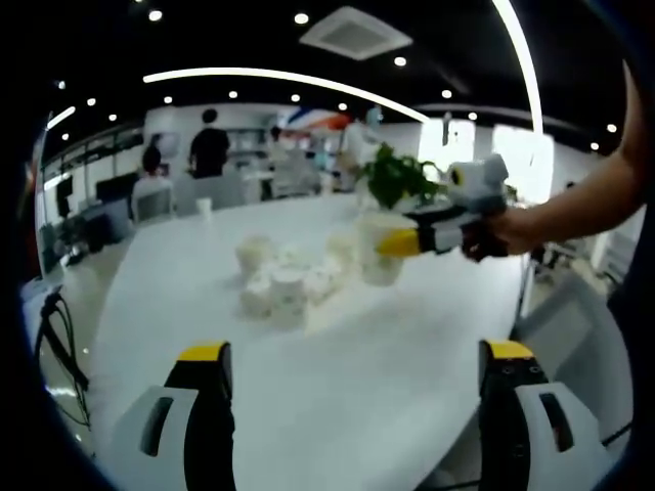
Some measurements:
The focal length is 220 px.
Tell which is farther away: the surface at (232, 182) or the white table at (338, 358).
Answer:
the surface at (232, 182)
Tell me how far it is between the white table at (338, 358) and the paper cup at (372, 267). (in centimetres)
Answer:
13.1cm
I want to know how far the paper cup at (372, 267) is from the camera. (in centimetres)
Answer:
27.0cm
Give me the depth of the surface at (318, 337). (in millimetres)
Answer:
303mm
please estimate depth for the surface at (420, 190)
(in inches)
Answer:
33.1in
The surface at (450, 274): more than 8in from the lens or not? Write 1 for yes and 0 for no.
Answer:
1
